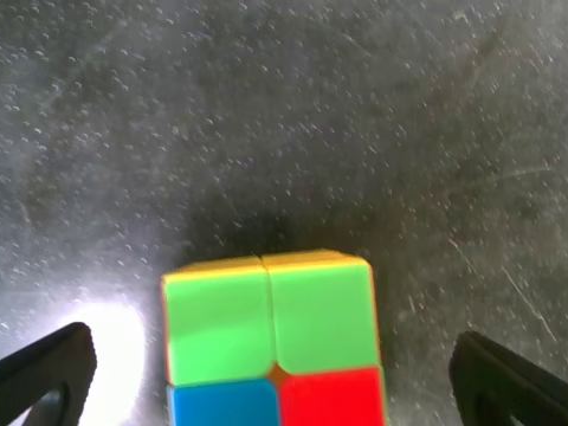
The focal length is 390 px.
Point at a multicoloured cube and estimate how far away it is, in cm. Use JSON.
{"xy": [273, 366], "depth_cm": 9.1}
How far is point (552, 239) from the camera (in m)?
0.15
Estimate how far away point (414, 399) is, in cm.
14.4
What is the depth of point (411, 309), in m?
0.15
